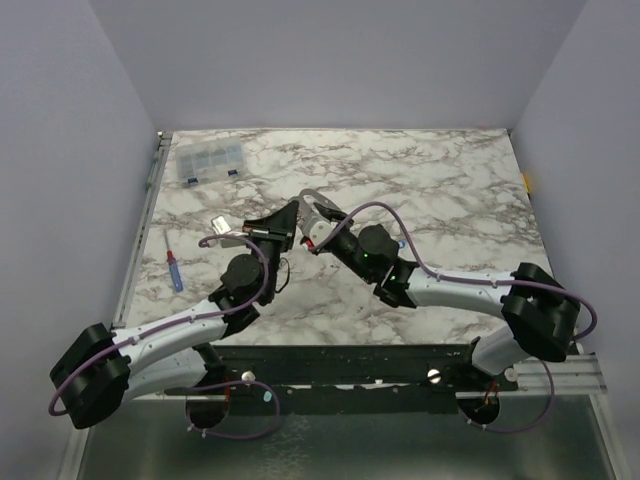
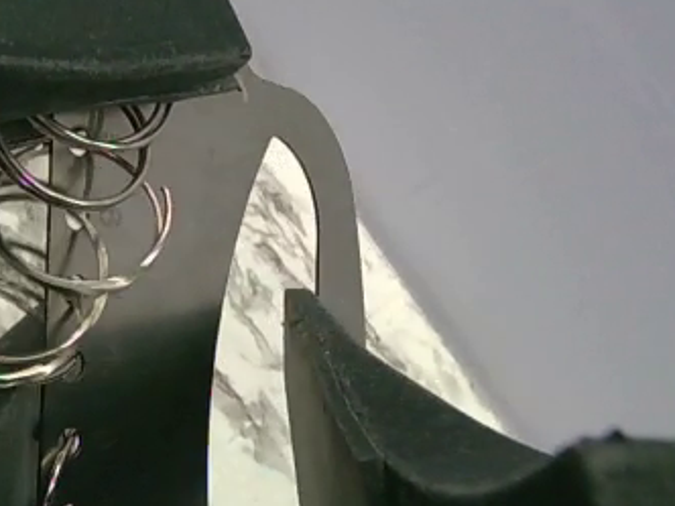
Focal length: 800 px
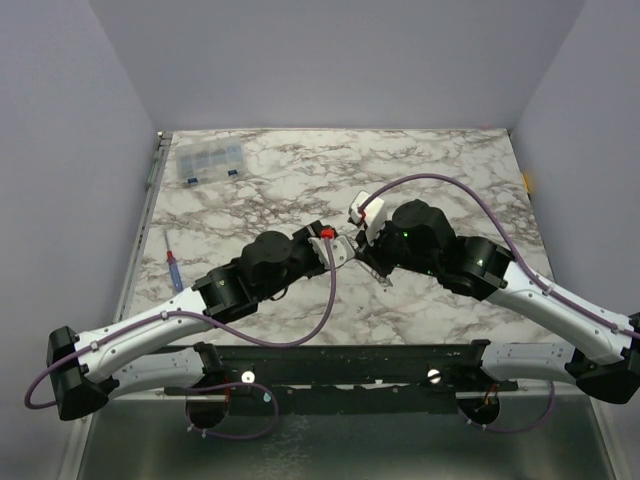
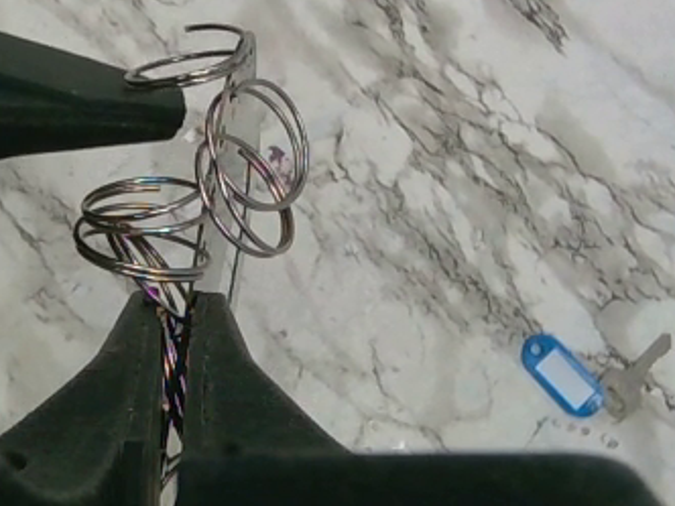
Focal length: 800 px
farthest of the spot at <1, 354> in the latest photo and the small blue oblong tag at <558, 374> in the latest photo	the small blue oblong tag at <558, 374> in the latest photo
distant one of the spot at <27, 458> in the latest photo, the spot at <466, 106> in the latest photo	the spot at <466, 106> in the latest photo
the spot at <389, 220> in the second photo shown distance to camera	26.5 inches
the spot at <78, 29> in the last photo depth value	15.6 inches
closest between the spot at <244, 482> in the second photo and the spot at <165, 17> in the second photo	the spot at <165, 17> in the second photo
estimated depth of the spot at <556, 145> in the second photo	23.4 inches
